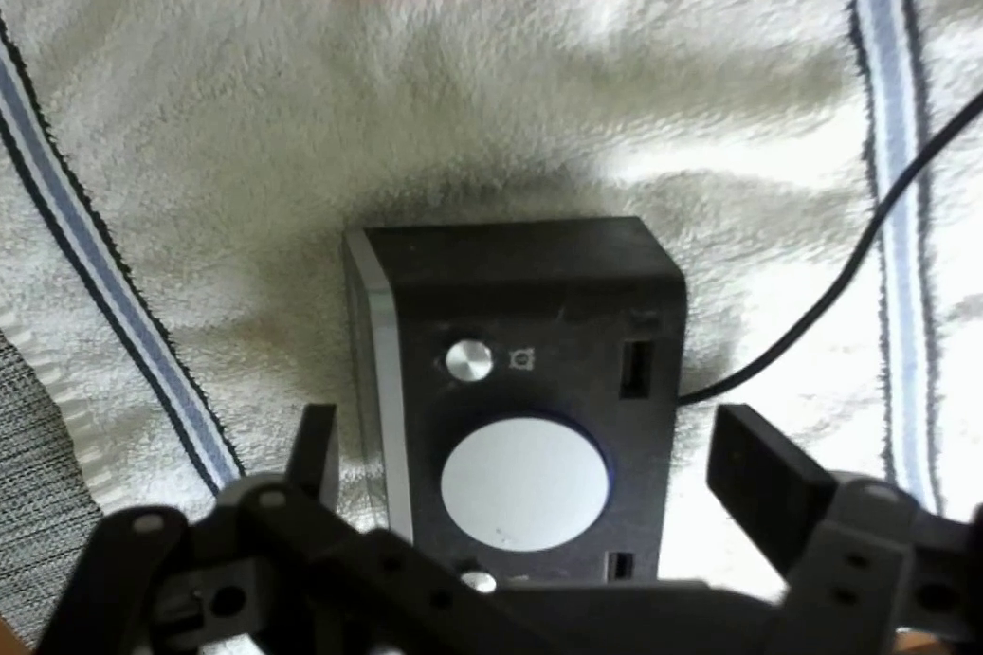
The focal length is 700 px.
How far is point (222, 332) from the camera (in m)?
0.227
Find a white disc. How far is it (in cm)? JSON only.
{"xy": [525, 487], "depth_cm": 17.2}
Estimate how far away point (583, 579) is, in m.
0.190
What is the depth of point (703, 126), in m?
0.193
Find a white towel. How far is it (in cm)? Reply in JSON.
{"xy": [150, 141], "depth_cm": 20.4}
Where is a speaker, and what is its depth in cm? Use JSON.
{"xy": [520, 317], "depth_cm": 15.5}
